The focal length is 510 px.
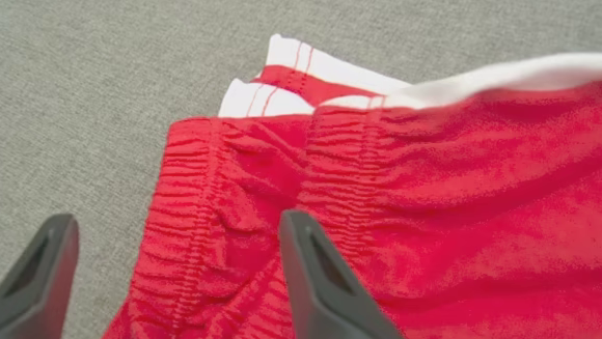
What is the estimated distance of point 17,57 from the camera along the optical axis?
0.23 meters

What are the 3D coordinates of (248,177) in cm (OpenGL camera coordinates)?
(-1.5, -0.2, -15.0)

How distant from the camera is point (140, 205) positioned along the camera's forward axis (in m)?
0.18

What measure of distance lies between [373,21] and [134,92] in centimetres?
10.5

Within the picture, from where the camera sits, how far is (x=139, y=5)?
0.25m

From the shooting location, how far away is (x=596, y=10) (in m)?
0.23

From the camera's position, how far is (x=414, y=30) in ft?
0.75

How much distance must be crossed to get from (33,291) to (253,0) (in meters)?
0.20

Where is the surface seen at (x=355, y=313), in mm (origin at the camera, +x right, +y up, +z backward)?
(8, -23, -85)

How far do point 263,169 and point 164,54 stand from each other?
105mm

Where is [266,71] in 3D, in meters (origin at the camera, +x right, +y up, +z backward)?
(-0.013, 0.038, -0.202)

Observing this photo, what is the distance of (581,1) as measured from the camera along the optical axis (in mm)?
239

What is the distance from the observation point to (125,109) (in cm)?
20.9

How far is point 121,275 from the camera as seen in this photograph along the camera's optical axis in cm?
16.6

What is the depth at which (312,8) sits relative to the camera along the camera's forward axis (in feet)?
0.79
